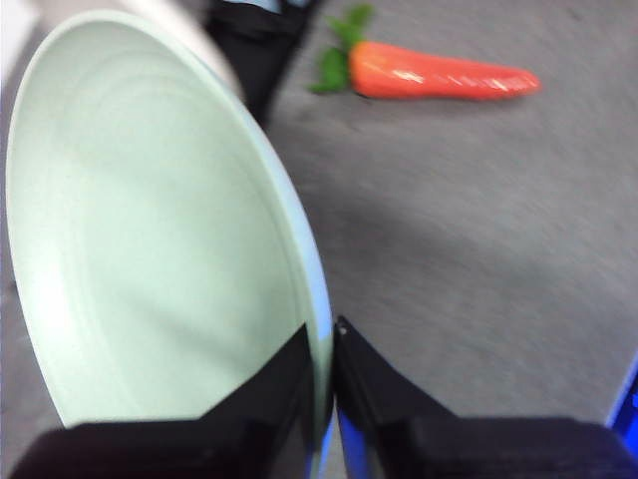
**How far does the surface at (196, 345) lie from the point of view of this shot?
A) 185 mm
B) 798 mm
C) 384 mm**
A)

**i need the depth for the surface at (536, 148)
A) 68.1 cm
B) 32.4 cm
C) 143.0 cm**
B)

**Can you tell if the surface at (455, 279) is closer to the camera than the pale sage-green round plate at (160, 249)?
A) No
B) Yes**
A)

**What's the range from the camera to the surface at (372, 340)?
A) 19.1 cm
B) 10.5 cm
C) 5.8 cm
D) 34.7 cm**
D)

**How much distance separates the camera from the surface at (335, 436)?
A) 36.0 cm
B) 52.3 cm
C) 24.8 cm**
A)

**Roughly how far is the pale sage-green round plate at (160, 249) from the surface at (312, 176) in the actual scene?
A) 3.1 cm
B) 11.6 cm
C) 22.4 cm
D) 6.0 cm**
C)

